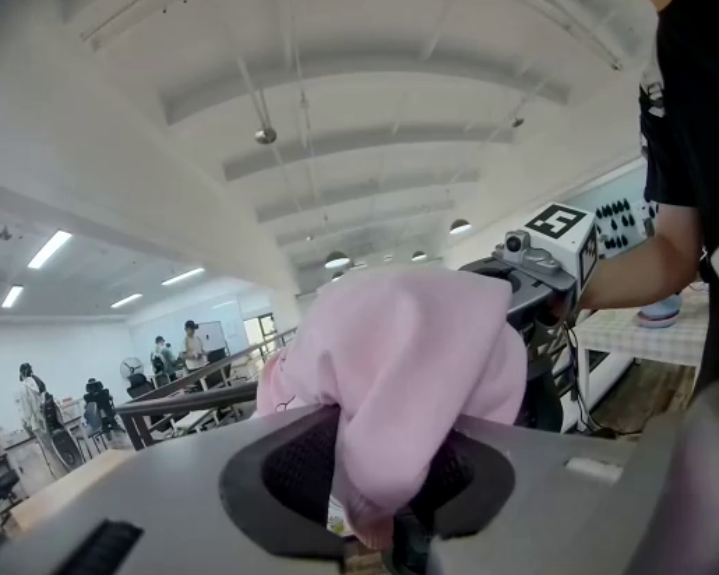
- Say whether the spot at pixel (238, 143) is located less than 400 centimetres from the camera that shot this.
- Yes.
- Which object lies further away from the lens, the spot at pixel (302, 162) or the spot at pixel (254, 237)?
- The spot at pixel (254, 237).
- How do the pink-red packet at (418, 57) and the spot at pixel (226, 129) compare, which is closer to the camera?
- Not visible.
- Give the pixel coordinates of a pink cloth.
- (401, 381)
